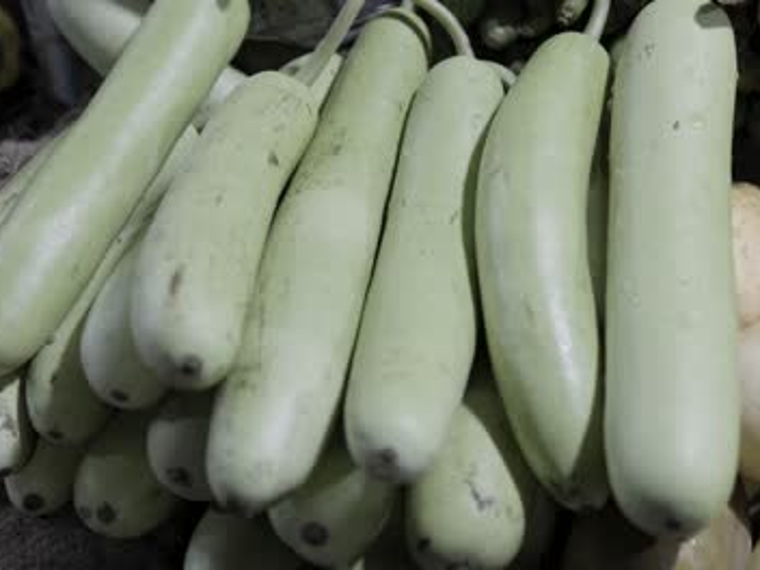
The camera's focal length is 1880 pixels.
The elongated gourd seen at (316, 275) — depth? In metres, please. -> roughly 1.109 m
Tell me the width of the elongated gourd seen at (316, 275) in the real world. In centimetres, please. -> roughly 6.1 cm
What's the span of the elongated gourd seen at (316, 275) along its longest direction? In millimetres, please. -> roughly 304 mm
